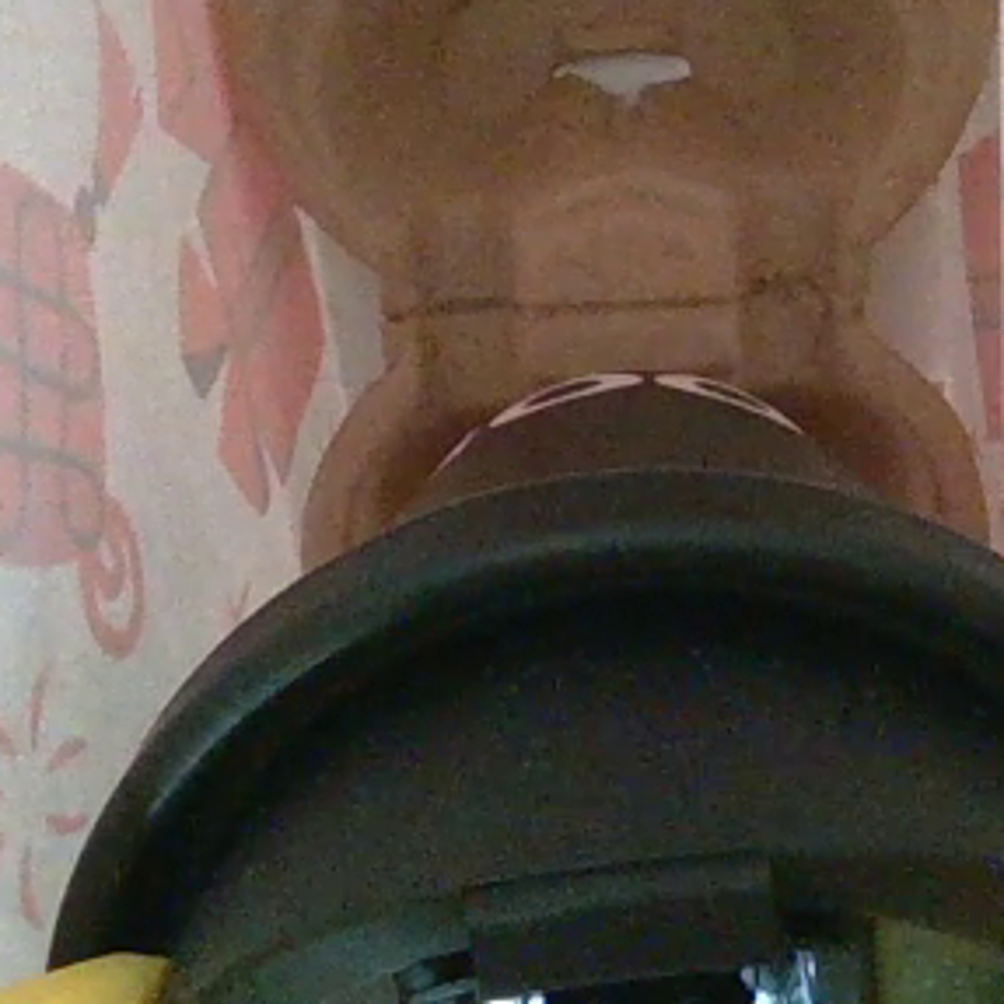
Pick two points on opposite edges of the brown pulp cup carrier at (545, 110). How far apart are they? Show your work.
True span ≈ 9.9 cm
Edge pixels: (243, 110), (967, 110)
Span in the image = 967 − 243 = 724 px
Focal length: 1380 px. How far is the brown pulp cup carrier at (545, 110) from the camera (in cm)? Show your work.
Depth = focal length × true span ÷ span in the image = 1380 × 9.9 ÷ 724 = 18.9 cm
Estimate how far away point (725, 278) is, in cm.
19.6
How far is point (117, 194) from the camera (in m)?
0.14
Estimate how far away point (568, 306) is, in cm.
19.9
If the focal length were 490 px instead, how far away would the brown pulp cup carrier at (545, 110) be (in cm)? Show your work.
Depth = focal length × true span ÷ span in the image = 490 × 9.9 ÷ 724 = 6.7 cm
